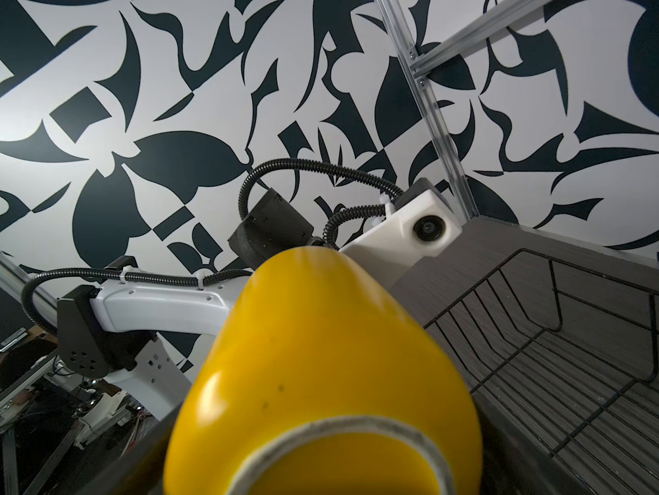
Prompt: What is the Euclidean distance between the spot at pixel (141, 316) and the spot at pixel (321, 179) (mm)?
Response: ~509 mm

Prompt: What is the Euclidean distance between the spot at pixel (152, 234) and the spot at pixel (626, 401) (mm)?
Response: ~882 mm

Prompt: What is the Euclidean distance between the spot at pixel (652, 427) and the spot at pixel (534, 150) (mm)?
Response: ~435 mm

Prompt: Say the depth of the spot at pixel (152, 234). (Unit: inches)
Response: ~26.8 in

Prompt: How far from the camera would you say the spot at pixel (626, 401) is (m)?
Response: ~0.317 m

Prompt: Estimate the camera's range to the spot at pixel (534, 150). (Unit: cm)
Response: ~53.3 cm

